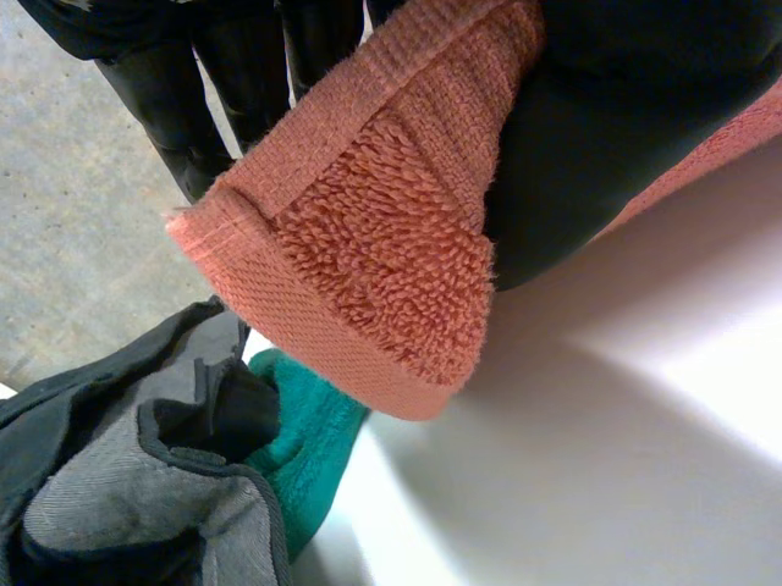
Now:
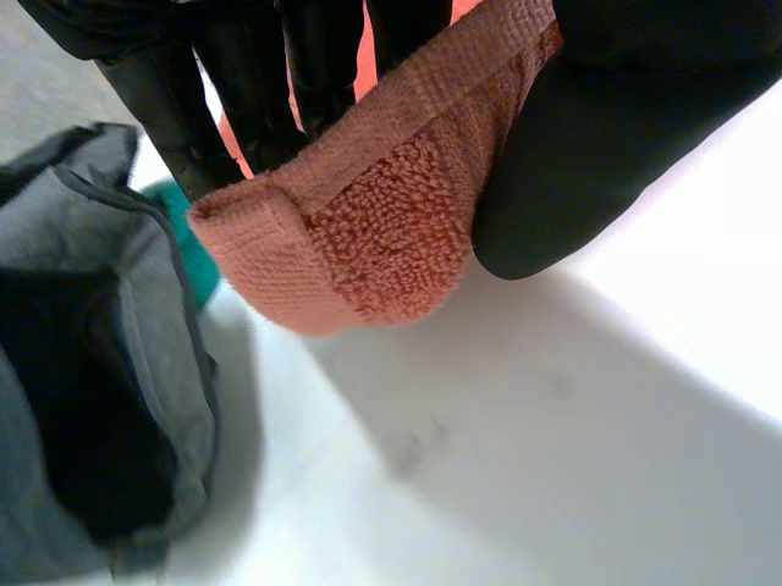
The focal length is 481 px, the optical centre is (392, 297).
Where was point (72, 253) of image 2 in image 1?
[145, 524]
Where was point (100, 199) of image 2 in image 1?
[182, 466]
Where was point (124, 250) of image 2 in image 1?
[212, 515]
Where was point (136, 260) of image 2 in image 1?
[226, 530]
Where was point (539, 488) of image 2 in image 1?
out of view
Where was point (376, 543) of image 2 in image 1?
out of view
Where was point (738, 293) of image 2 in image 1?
out of view
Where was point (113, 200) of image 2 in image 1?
[198, 466]
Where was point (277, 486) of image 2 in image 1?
out of view
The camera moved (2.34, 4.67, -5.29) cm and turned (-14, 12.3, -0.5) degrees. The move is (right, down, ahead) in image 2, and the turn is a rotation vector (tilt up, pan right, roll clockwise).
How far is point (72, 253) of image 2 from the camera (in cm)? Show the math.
In image 1: (145, 524)
Lens distortion: small
With the camera's turn undone = (145, 524) rotated by (14, -12.3, 0.5) degrees = (24, 411)
Parallax in y = 411 - 253 = 158 px
Pixels from centre = 411 - 297 = 114 px
Depth = (focal length * move down - pixels from centre * move ahead) / parallax = (481 * 4.67 - 114 * (-5.29)) / 158 = (2246.27 - (-603.06)) / 158 = 2849.33 / 158 = 18.0 cm
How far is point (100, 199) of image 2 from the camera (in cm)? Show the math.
In image 1: (182, 466)
Lens distortion: small
With the camera's turn undone = (182, 466) rotated by (14, -12.3, 0.5) degrees = (60, 352)
Parallax in y = 352 - 199 = 153 px
Pixels from centre = 352 - 297 = 55 px
Depth = (focal length * move down - pixels from centre * move ahead) / parallax = (481 * 4.67 - 55 * (-5.29)) / 153 = (2246.27 - (-290.95)) / 153 = 2537.22 / 153 = 16.6 cm
